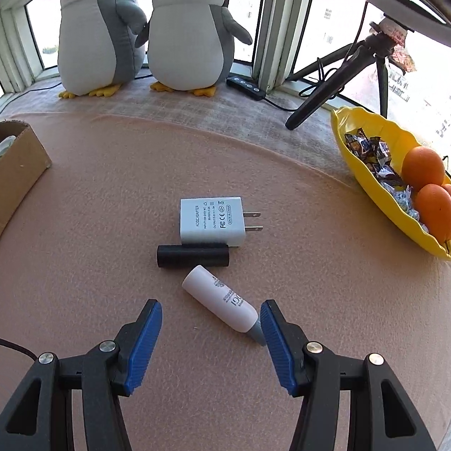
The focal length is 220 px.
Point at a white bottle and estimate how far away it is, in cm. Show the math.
Location: (222, 301)
Endpoints: (220, 318), (238, 295)
Apparent size = √((238 − 220)² + (318 − 295)²) = 29 px
True size ≈ 2.0 cm
Distance from the camera = focal length × true size / apparent size = 220 × 2.0 / 29 = 15.2 cm
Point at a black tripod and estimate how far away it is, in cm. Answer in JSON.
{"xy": [332, 85], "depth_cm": 17.6}
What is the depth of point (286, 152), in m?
0.223
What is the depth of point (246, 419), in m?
0.122
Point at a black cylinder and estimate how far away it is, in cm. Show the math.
Location: (212, 254)
Endpoints: (157, 257), (229, 255)
Apparent size = √((229 − 157)² + (257 − 255)²) = 72 px
True size ≈ 5.1 cm
Distance from the camera = focal length × true size / apparent size = 220 × 5.1 / 72 = 15.6 cm
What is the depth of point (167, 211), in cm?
18.4
